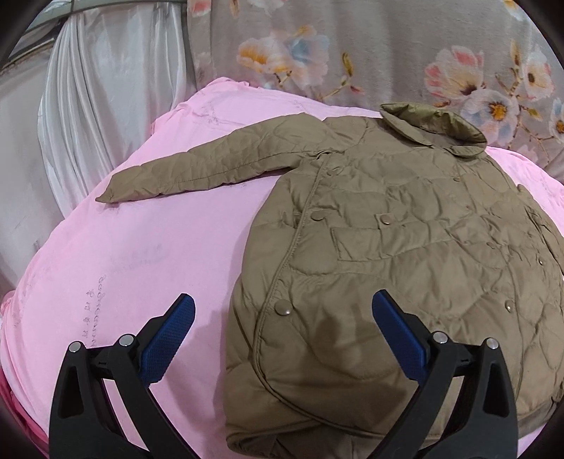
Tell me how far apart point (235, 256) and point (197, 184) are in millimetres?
157

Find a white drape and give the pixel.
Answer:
(98, 105)

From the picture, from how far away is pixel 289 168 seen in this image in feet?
1.068

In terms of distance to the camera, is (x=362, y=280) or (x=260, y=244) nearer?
(x=362, y=280)

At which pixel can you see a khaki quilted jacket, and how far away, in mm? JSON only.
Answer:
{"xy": [405, 254], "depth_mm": 180}

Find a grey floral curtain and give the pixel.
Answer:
[352,46]

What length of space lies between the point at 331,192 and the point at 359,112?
0.411m

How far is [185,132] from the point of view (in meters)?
0.404

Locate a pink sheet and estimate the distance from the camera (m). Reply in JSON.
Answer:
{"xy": [140, 247], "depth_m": 0.231}

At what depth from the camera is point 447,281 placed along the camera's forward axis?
0.479ft

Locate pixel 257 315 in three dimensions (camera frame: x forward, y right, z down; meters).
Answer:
(0.151, -0.018, 0.064)

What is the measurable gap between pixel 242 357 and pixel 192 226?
17.3 cm

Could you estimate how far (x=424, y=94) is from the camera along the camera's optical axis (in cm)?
41.0

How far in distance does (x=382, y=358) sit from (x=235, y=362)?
0.099 metres

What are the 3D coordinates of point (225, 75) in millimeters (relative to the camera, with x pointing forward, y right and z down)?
(578, -191, -515)

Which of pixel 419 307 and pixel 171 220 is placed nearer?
pixel 419 307

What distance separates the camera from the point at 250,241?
0.195 metres

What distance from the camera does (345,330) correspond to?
0.133 metres

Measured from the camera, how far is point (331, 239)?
0.193m

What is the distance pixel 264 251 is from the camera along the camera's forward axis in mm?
187
